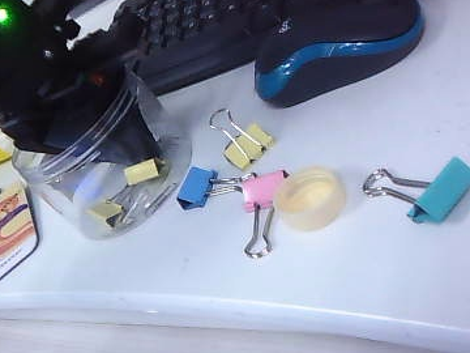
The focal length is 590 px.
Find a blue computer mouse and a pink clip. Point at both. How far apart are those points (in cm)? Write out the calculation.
Blue computer mouse: at (338, 45), depth ≈ 31.9 cm
Pink clip: at (257, 190), depth ≈ 31.2 cm
Difference in the image plane ≈ 9.0 cm
Depth difference = 31.9 − 31.2 = 0.7 cm
Total distance = √(difference in the image plane² + depth difference²) = √(9.0² + 0.7²) = 9.0 cm
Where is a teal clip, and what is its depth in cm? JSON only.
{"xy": [443, 192], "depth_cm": 23.5}
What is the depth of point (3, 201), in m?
0.516
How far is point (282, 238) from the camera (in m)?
0.290
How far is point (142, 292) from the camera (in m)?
0.332
